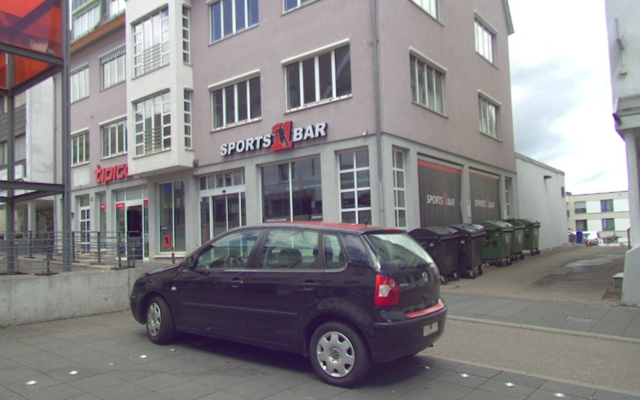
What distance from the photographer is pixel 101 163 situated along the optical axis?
2096 cm

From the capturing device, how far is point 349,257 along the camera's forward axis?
470 cm

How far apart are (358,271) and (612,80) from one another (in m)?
8.51

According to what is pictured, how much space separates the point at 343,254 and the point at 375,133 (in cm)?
898

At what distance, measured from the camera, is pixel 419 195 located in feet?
48.7

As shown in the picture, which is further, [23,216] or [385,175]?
[23,216]

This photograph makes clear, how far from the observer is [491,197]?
20.5m

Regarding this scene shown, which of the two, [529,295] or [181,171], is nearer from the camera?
[529,295]

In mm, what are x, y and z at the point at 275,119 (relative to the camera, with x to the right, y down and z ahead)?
(-1389, -2415, 15373)

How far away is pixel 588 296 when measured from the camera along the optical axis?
11.0 m

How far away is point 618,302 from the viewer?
34.0 ft

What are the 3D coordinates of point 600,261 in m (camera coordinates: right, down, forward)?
(9.09, 1.99, 17.68)

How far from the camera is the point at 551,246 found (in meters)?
27.5

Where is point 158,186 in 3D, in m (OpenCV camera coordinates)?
(-6.31, -0.51, 18.96)

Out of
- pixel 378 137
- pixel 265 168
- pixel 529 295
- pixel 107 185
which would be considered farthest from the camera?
pixel 107 185

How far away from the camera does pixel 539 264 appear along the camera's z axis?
698 inches

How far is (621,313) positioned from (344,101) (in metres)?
7.91

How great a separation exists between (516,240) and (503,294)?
26.2 feet

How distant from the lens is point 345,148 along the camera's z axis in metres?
14.0

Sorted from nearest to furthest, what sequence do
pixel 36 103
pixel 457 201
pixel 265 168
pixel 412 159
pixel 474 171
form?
pixel 412 159 < pixel 265 168 < pixel 457 201 < pixel 474 171 < pixel 36 103

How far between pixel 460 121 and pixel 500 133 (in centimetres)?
477

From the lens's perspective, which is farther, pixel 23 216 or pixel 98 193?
pixel 23 216

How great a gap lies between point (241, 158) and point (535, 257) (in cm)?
1195
